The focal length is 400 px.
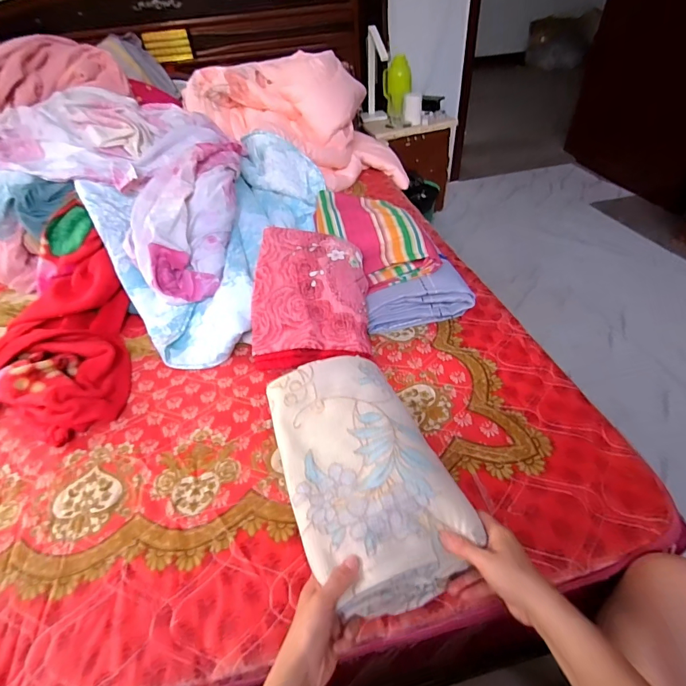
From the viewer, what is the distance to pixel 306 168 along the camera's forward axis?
1219mm

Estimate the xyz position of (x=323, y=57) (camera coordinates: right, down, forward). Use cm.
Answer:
(-7.7, -114.6, 159.3)

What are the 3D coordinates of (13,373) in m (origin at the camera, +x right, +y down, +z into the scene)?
(-0.635, 0.059, 0.764)

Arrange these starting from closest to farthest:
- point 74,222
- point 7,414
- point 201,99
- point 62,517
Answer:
1. point 62,517
2. point 7,414
3. point 74,222
4. point 201,99

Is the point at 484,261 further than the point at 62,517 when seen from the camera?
Yes

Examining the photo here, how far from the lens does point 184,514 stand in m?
0.62

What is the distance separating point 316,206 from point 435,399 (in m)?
0.71

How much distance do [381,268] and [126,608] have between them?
772 mm

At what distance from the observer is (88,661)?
492mm

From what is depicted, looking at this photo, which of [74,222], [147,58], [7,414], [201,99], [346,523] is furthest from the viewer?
[147,58]

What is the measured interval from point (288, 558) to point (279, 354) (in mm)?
398

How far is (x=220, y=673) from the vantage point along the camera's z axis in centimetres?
47.8

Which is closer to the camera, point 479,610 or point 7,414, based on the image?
point 479,610

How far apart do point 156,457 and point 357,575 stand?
44.0 centimetres

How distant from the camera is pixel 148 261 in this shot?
92.9cm

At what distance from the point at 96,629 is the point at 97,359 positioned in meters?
0.51

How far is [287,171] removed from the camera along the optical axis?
1.19 m

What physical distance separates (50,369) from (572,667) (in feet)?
3.13

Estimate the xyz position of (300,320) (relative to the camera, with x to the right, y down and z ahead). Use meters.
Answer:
(-0.091, -0.047, 0.847)

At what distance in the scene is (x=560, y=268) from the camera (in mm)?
1825

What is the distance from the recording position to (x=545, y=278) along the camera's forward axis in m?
1.91

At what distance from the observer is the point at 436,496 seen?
0.49 m

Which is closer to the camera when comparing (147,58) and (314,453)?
(314,453)
